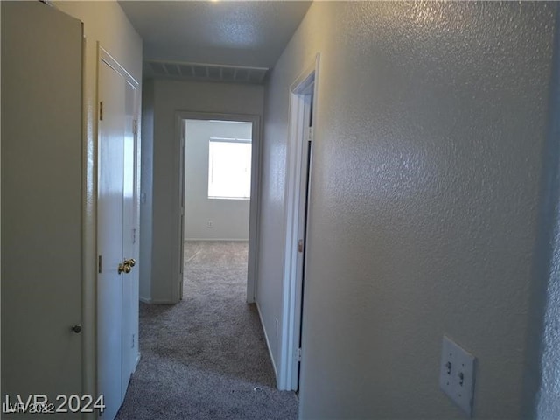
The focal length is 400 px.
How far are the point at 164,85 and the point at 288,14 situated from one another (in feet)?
7.02

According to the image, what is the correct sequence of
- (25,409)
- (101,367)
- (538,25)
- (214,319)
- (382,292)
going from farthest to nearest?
(214,319) → (101,367) → (25,409) → (382,292) → (538,25)

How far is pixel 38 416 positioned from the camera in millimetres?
1491

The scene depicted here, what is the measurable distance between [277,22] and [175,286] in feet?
9.36

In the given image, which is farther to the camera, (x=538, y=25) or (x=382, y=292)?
(x=382, y=292)

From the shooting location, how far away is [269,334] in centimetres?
320

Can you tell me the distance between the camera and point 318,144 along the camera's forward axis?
6.27ft

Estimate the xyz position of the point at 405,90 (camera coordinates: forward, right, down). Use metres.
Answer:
(1.02, 0.32, -0.30)

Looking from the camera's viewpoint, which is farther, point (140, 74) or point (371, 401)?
point (140, 74)

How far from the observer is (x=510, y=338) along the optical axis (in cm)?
63

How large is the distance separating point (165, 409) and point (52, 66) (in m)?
1.92

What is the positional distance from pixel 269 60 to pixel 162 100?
1.36 m

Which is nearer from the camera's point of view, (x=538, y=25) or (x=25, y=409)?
(x=538, y=25)

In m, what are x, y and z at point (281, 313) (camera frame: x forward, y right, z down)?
(2.65, 0.01, 0.68)

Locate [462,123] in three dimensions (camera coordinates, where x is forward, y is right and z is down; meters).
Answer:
(0.76, 0.35, -0.16)

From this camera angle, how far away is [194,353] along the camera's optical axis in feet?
10.1

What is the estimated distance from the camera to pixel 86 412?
1710 mm

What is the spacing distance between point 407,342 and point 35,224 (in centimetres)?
131

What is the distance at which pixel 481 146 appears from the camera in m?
0.71

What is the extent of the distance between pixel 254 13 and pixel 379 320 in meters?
1.83

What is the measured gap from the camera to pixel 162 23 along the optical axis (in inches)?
96.3

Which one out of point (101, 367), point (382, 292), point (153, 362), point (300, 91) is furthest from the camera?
point (153, 362)

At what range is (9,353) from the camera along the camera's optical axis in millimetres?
1411
